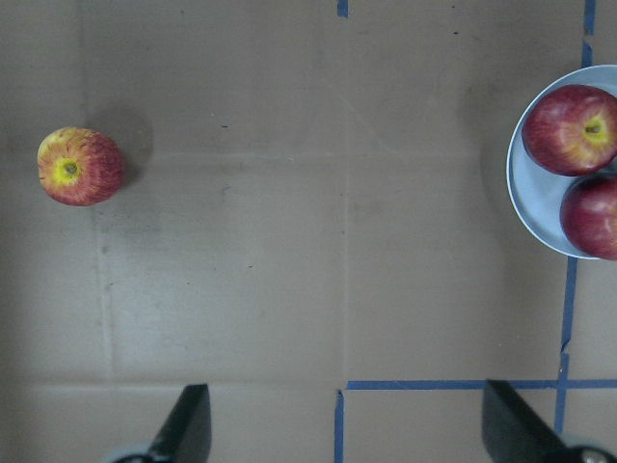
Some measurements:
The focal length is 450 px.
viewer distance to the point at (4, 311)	18in
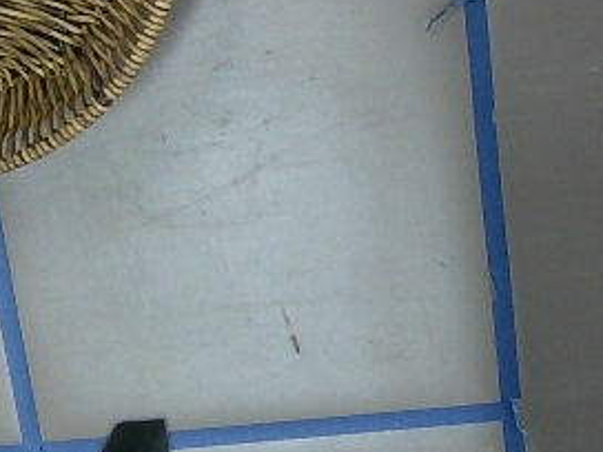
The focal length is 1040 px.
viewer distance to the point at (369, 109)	18in
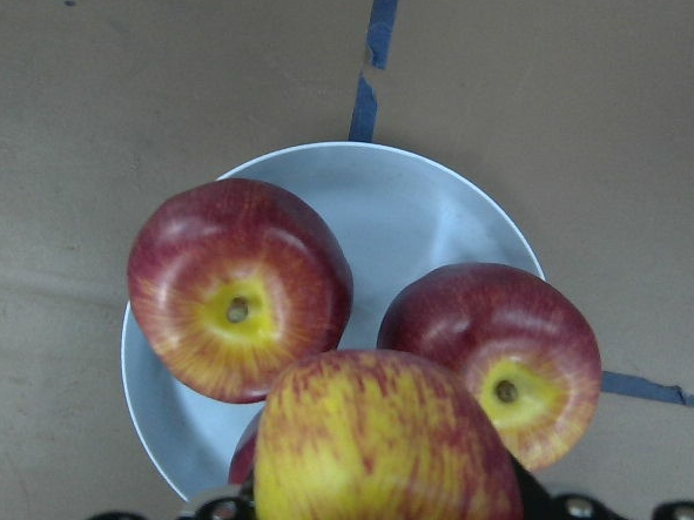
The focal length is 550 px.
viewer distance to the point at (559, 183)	10in
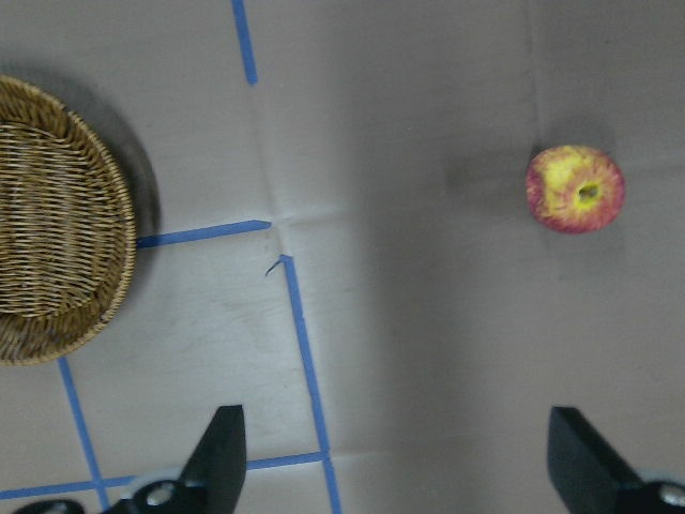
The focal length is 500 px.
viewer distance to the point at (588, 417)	19in
